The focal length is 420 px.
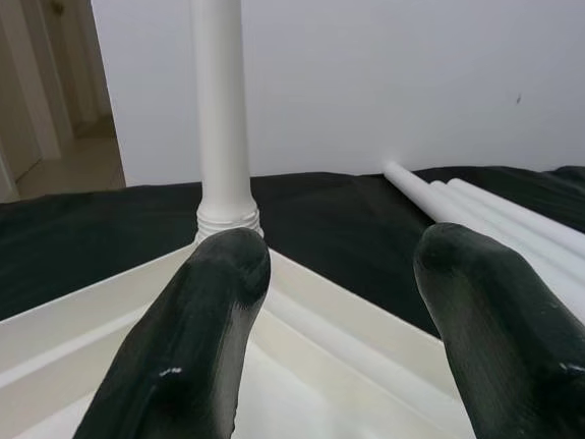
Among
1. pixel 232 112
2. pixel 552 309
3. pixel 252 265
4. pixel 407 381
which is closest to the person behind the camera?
pixel 552 309

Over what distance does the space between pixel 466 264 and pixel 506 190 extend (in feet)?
1.669

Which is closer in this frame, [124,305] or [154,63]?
[124,305]

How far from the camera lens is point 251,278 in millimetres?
82

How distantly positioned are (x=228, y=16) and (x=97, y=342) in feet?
0.713

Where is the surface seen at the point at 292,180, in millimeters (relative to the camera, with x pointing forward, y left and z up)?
(523, 0, 50)

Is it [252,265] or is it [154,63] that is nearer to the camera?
[252,265]

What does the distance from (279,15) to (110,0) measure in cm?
18.0

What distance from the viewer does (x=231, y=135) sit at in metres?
0.299

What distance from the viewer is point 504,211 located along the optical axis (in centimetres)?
42.6

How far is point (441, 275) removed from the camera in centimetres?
8.6

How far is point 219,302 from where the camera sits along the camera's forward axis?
0.068 meters

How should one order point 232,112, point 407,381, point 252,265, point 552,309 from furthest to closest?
point 232,112 → point 407,381 → point 252,265 → point 552,309

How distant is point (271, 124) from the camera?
1.676ft

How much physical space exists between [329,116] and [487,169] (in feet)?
0.831

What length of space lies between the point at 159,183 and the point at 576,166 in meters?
0.614

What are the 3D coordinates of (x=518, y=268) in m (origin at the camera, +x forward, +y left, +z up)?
(0.069, -0.039, -0.009)

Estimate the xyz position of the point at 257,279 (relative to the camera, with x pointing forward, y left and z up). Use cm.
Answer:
(8.4, 0.7, -1.2)

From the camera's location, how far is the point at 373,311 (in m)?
0.258

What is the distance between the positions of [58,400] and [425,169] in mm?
499

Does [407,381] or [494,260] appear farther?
[407,381]

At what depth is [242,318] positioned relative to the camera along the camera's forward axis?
7.5cm

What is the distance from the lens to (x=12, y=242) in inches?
14.14
